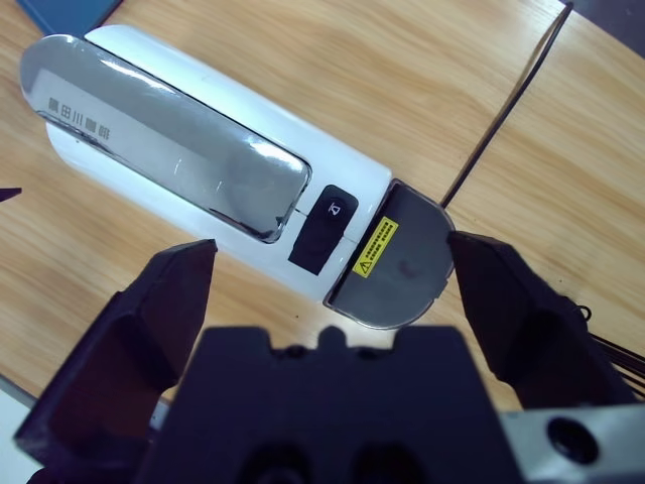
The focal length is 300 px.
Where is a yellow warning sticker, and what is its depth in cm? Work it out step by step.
Position in the image: (384, 232)
Edge pixels: (359, 274), (391, 220)
Apparent size = sqrt((391 - 359)^2 + (274 - 220)^2) = 63 px
Real size ≈ 4.5 cm
Distance from the camera = focal length * real size / apparent size = 300 * 4.5 / 63 = 21.4 cm
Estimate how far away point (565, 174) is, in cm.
36.5
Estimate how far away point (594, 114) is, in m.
0.355
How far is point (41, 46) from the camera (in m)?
0.151
